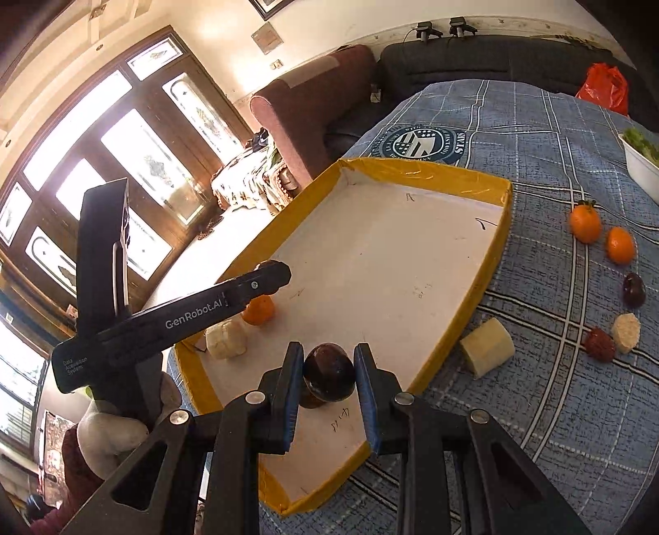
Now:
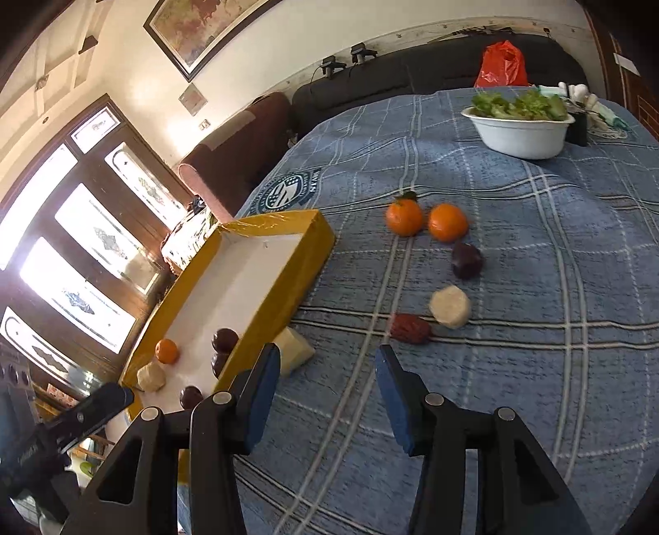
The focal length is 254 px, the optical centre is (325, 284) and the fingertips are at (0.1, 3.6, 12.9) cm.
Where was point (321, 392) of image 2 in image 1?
[515, 402]
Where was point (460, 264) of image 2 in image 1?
[633, 293]
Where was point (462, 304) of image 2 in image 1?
[637, 333]
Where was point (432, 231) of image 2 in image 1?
[610, 249]
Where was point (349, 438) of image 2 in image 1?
[537, 454]
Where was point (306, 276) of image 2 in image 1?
[498, 256]
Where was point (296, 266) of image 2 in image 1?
[499, 241]
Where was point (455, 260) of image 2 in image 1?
[630, 287]
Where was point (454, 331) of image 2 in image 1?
[623, 355]
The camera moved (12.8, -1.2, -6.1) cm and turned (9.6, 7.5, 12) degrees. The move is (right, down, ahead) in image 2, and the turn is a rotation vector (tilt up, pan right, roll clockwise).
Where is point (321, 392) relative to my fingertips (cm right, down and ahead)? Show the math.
Same point in image 1: (515, 402)
Lens distortion: too large to triangulate
Estimated depth: about 18.2 cm
Right of the camera: about -0.4 cm
Down from the camera: about 8.3 cm
From the fingertips = (right, down, depth) - fingertips = (-0.4, 8.3, 18.2) - (0.1, 3.6, 12.9) = (-0.5, 4.7, 5.3) cm
Between the fingers? no
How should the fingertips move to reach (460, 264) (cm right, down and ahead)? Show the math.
Same point in image 1: (633, 293)
Lens distortion: too large to triangulate
Estimated depth: about 17.1 cm
Right of the camera: about 10.1 cm
Down from the camera: about -1.5 cm
From the fingertips = (right, down, depth) - fingertips = (10.1, -1.5, 17.1) - (0.1, 3.6, 12.9) = (10.0, -5.1, 4.2) cm
Between the fingers? no
